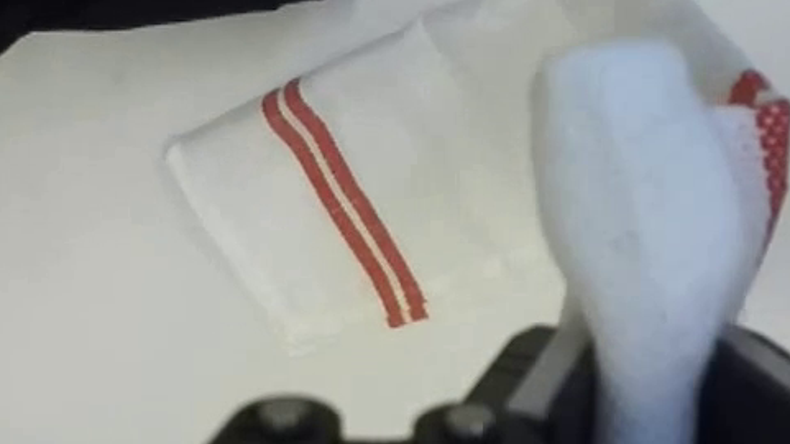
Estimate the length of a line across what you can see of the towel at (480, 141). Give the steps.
Actual span ~ 14.4 cm
Opposite edges: (442, 8), (523, 289)
Span in the image = sqrt((523 - 442)**2 + (289 - 8)**2) = 292 px
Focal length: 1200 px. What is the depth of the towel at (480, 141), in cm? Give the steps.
Distance from the camera = focal length * actual span / span in the image = 1200 * 14.4 / 292 = 59.2 cm
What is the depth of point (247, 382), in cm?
69.9
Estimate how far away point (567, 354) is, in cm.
15.2
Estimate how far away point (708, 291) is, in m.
0.153
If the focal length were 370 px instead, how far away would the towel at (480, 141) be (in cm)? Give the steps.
Distance from the camera = focal length * actual span / span in the image = 370 * 14.4 / 292 = 18.2 cm
